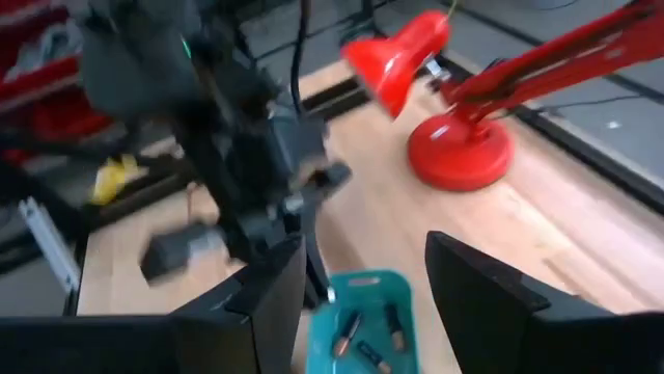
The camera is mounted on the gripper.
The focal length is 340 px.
Query: Suppose I mirror this picture across its horizontal axis. Would the red desk lamp then appear on the right or left?
(a) right
(b) left
Result: (a)
Query: For a grab at the centre of this view, which way should the robot correct to get the red desk lamp, right or left?
(a) right
(b) left
Result: (a)
